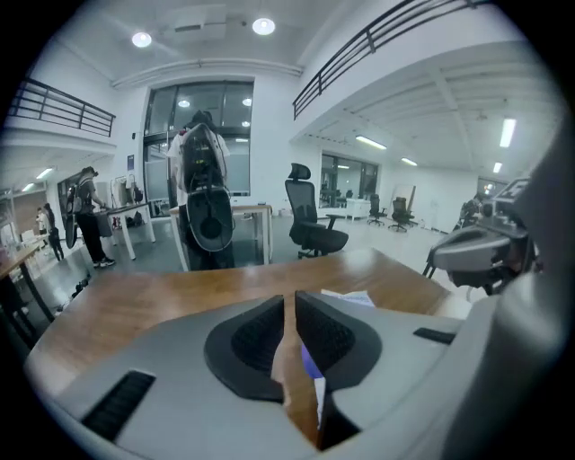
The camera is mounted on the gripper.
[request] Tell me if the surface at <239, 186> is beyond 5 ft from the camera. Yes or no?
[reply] Yes.
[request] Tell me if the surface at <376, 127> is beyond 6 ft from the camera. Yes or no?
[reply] Yes.
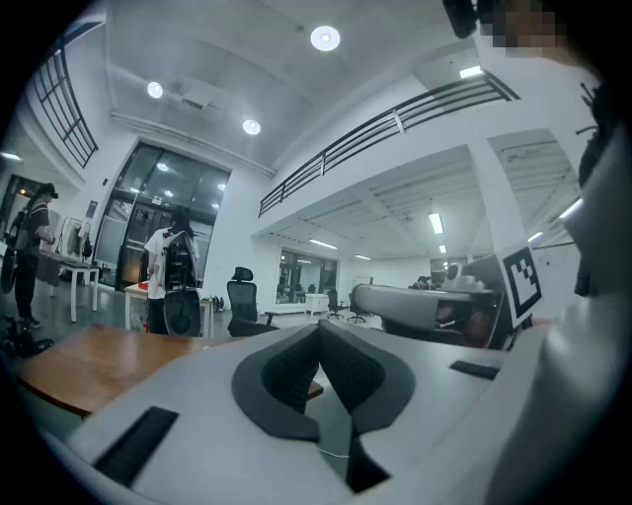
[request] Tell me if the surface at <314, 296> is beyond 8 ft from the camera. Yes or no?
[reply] Yes.
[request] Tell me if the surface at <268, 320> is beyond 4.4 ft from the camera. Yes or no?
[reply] Yes.
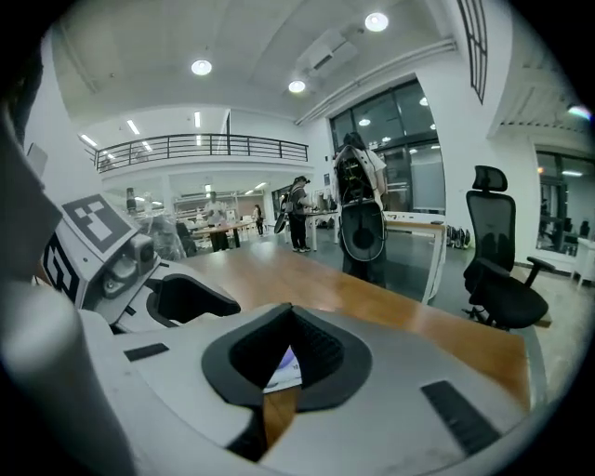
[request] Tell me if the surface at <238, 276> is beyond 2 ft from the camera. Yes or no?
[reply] No.
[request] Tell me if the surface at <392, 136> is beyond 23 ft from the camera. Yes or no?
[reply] No.
